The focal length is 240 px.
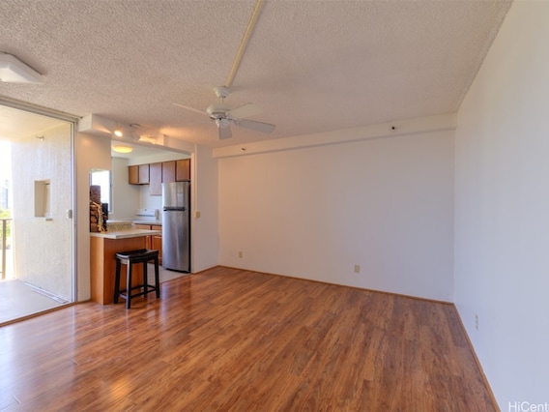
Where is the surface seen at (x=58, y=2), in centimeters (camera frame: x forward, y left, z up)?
(140, 123, 116)

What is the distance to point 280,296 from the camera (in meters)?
3.52

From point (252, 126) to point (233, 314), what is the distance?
220 cm

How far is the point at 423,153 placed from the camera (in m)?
3.32

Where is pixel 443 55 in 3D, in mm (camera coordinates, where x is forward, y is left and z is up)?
(1876, -1328, 1181)

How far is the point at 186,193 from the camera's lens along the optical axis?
15.5 ft

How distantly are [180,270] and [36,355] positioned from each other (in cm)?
261

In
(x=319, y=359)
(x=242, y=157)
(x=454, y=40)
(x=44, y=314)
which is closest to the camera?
(x=454, y=40)

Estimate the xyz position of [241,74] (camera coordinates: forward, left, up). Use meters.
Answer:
(2.16, 0.29, 1.17)

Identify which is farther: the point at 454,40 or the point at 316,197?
the point at 316,197

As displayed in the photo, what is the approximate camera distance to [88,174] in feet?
11.2

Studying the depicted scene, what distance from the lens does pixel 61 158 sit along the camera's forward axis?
3.43m

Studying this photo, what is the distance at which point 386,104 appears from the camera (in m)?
2.84

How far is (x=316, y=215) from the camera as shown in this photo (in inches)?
164

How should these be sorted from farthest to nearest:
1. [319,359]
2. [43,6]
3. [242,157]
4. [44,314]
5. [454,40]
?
[242,157]
[44,314]
[319,359]
[454,40]
[43,6]

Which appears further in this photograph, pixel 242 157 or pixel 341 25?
pixel 242 157

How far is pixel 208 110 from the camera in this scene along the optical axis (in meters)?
2.24

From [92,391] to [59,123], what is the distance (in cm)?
342

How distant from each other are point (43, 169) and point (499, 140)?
5372 millimetres

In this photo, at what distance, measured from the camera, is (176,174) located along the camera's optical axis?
5.19 metres

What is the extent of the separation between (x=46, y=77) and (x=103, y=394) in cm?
269

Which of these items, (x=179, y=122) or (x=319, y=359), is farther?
(x=179, y=122)

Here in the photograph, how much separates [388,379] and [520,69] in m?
2.23
